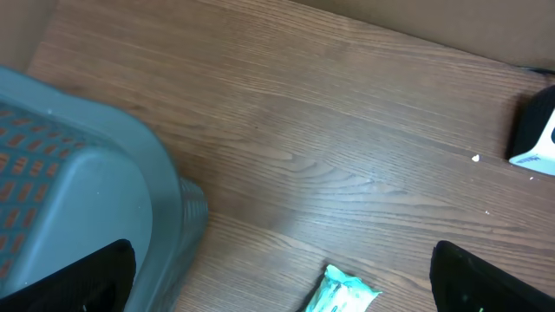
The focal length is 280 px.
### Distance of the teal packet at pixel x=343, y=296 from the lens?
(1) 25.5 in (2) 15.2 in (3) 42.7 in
2

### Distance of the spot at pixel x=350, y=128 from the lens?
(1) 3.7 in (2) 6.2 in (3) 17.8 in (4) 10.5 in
3

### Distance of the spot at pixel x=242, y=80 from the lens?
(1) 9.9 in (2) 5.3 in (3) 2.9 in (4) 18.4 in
4

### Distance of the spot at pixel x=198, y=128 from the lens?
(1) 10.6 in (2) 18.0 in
2

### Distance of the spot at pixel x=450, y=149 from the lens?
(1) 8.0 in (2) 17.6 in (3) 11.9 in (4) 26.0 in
2

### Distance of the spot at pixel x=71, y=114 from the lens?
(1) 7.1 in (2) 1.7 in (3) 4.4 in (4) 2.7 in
1

